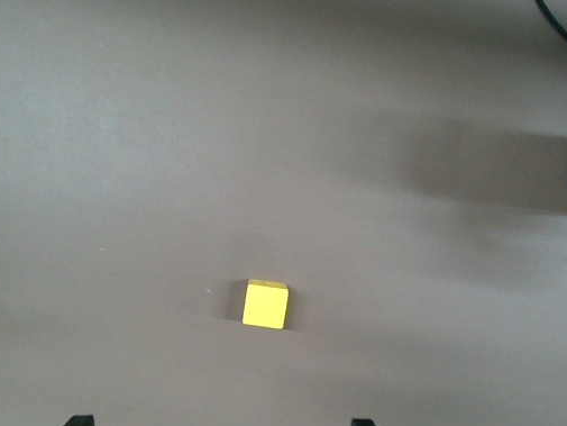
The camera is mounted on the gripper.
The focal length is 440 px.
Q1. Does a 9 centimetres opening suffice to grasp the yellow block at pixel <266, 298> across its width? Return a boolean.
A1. true

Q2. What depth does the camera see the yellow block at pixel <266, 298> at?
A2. The distance from the camera to the yellow block at pixel <266, 298> is 52.3 centimetres.

